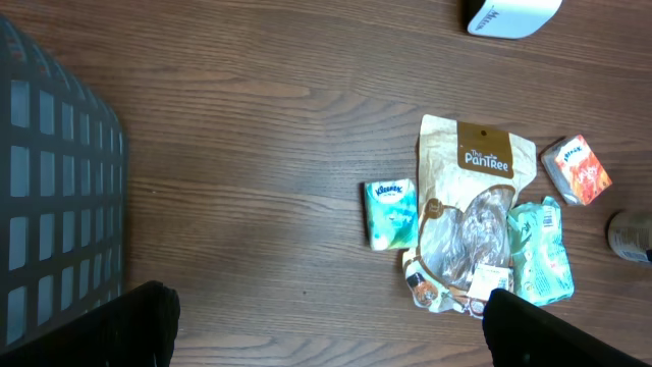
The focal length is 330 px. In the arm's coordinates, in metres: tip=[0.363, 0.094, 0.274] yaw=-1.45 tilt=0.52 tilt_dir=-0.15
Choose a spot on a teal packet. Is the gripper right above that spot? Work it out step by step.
Teal packet: at (544, 285)
Going straight down, the gripper lands at: (288, 225)
Error right in the image: about 0.300 m
Error up in the image: about -0.070 m
Image right, in the arm's axes = (cos(yaw), sin(yaw)) = (cos(-1.45), sin(-1.45)) = (0.121, -0.993)
Image up, in the arm's axes = (-sin(yaw), cos(yaw)) = (0.993, 0.121)
Move = error right * image right + error up * image up = 0.300 * (0.121, -0.993) + (-0.070) * (0.993, 0.121) = (-0.033, -0.306) m
New position = tip + move = (0.363, 0.094) + (-0.033, -0.306) = (0.330, -0.212) m
Distance to move = sqrt((-0.033)^2 + (-0.306)^2) = 0.308 m
Lined up (within 0.02 m)? 0.308 >= 0.02, so no
